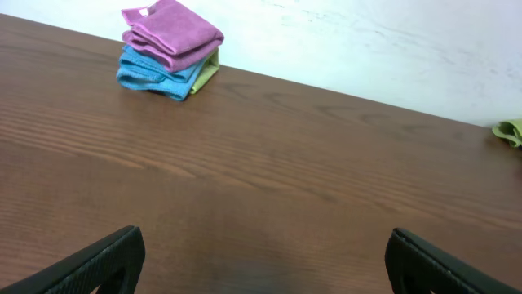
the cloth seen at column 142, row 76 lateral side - Left.
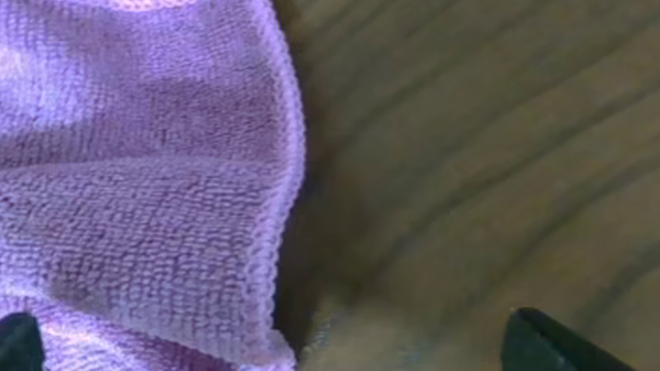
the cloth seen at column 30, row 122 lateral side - Left.
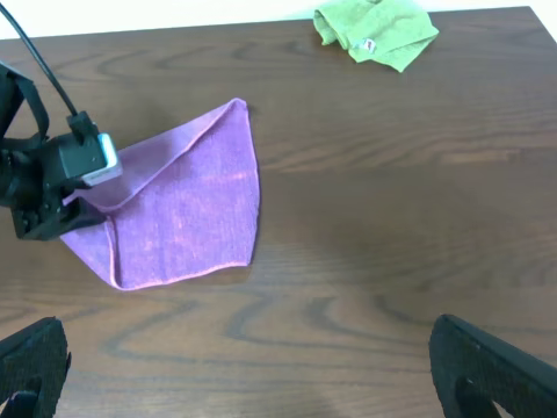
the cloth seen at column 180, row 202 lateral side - Left.
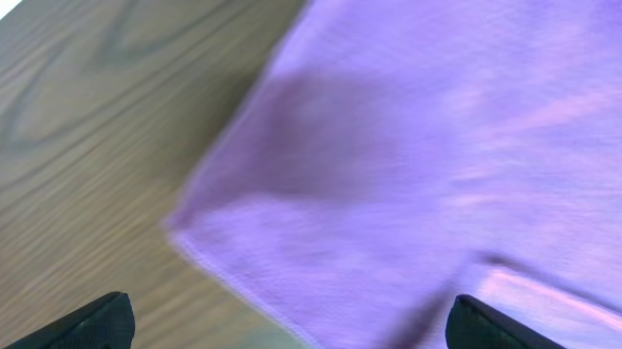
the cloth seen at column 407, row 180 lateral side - Right.
